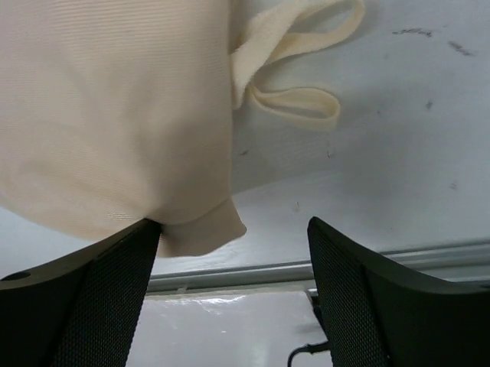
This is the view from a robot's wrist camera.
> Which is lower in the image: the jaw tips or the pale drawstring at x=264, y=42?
The jaw tips
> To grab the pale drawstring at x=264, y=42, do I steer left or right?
Right
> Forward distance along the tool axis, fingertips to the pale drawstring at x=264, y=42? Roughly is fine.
0.05 metres
